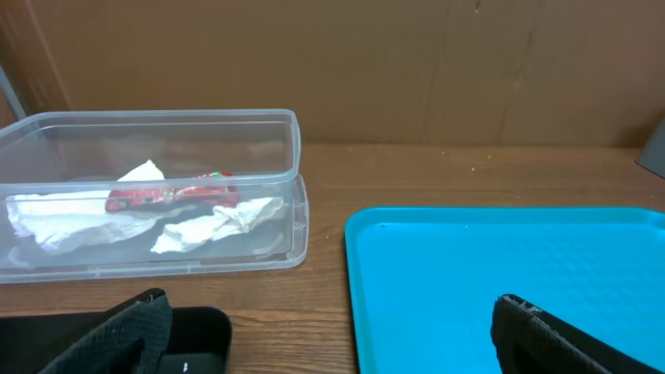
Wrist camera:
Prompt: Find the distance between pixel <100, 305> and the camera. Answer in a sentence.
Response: The depth is 29.0 centimetres.

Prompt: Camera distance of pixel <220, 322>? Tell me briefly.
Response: Roughly 23.7 centimetres from the viewpoint.

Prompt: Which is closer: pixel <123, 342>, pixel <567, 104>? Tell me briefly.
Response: Pixel <123, 342>.

